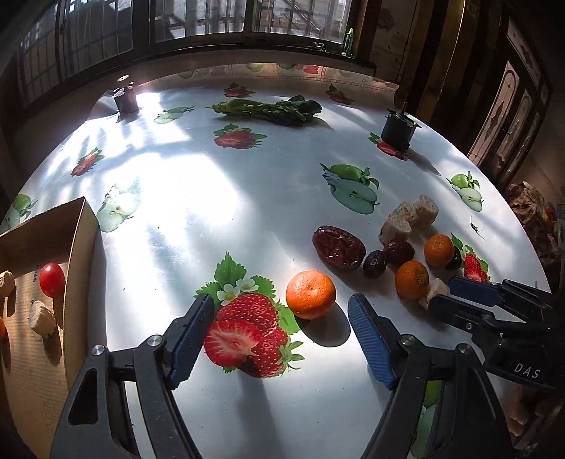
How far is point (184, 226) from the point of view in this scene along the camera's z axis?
17.9 cm

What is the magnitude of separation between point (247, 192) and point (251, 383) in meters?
0.17

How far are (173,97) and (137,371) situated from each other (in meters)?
0.58

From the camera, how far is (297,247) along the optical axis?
18.0 cm

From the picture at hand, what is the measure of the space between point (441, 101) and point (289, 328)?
1411 mm

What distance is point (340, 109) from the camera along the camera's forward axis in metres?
0.42

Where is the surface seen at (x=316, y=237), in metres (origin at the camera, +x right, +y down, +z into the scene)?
(0.028, 0.000, 0.170)

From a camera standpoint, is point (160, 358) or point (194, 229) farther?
point (194, 229)

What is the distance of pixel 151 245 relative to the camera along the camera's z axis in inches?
6.43

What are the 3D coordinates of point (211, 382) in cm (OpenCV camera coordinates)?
(-4.4, 9.1, 10.9)

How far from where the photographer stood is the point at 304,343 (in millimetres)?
133

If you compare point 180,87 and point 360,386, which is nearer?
point 360,386

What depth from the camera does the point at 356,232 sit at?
19.8cm

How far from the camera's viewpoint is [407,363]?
0.06m

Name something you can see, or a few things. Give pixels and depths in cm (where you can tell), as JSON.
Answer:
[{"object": "lone tangerine", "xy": [311, 294], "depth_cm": 13.0}, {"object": "cardboard box", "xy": [76, 247]}, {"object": "small dark bottle", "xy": [125, 99], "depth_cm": 34.8}, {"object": "cherry tomato", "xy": [52, 280]}, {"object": "black pot", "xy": [397, 132], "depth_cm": 31.8}]

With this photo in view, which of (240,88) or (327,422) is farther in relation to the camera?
(240,88)

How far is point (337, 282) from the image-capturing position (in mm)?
164

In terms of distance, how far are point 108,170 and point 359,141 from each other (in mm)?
398
